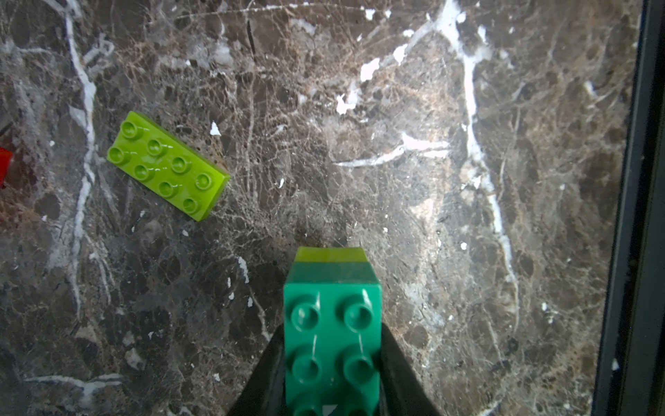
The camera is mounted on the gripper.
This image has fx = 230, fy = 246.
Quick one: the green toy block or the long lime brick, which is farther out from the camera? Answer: long lime brick
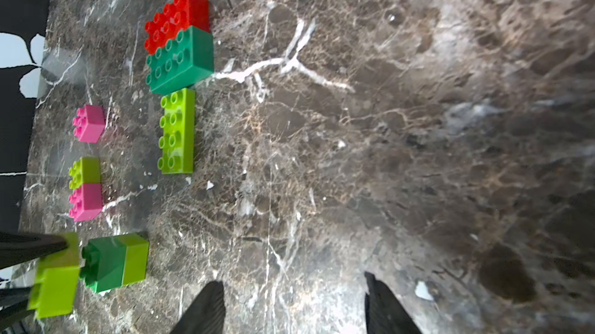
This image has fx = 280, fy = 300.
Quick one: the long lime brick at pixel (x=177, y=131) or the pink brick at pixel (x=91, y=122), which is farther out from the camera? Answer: pink brick
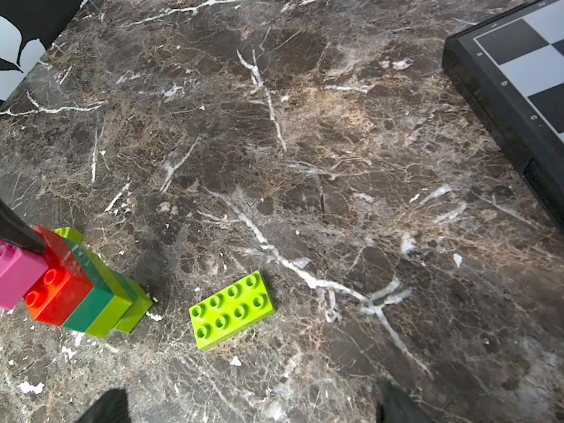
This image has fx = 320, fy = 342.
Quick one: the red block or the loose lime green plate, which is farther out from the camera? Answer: loose lime green plate
